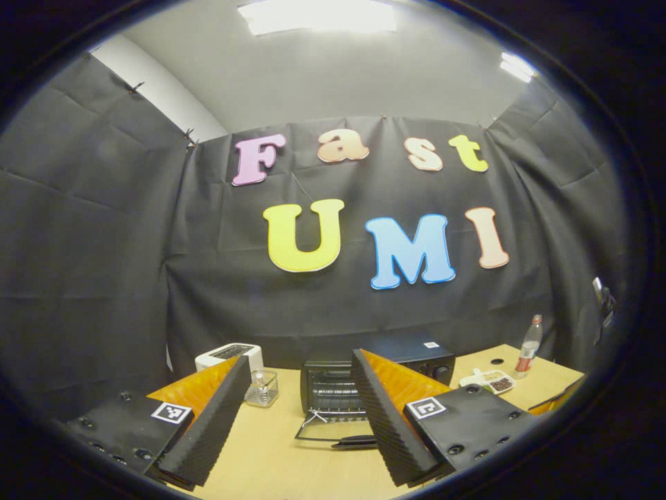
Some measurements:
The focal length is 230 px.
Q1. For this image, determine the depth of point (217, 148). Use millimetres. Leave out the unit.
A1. 1155

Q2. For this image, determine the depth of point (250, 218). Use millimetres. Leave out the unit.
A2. 988

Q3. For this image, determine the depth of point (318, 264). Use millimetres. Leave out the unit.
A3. 901

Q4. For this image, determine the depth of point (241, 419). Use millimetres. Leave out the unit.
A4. 401

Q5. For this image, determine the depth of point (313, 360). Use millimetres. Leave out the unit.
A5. 479

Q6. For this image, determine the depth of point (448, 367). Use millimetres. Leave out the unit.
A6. 404

